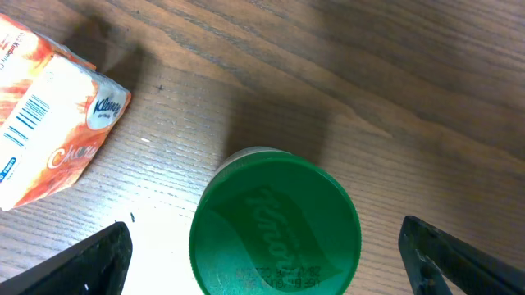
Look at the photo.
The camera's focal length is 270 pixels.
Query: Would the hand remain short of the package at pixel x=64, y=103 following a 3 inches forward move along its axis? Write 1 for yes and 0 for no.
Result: 0
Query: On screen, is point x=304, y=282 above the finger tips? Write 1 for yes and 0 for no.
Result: 0.
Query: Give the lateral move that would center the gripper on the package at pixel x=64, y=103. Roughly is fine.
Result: 4 inches to the left to line up with the package at pixel x=64, y=103.
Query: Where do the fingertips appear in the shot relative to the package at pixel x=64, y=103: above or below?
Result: The fingertips appear below the package at pixel x=64, y=103 in the shot.
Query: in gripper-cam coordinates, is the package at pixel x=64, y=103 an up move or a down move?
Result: Up in the wrist-cam view.
